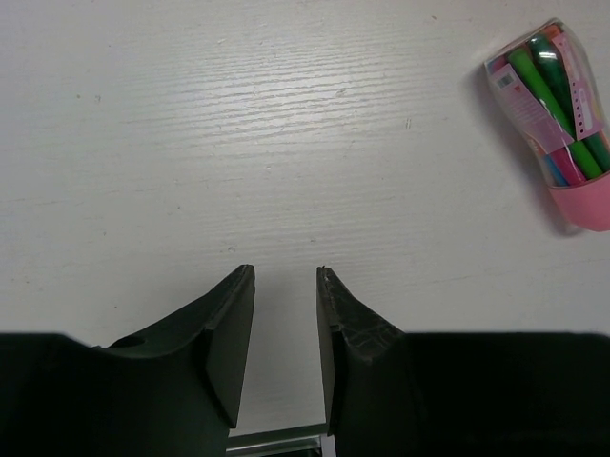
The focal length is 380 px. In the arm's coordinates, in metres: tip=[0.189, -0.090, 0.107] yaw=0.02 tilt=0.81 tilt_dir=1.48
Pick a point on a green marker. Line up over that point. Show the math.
Green marker: pixel (519, 59)
Spot straight below the gripper: (273, 244)
Offset right in the image ~ 0.137 m
Offset up in the image ~ 0.109 m
Image right, in the arm's axes = (cos(yaw), sin(yaw)) = (cos(0.02), sin(0.02)) = (1.000, 0.020)
Image up, in the arm's axes = (-sin(yaw), cos(yaw)) = (-0.020, 1.000)
Move = offset right * image right + offset up * image up = 0.137 * (1.000, 0.020) + 0.109 * (-0.020, 1.000) = (0.135, 0.112) m
Goal = tip + move = (0.189, -0.090) + (0.135, 0.112) = (0.324, 0.022) m
Distance to move = sqrt(0.135**2 + 0.112**2) = 0.175 m
Lined up before moving (within 0.02 m)? 0.175 >= 0.02, so no
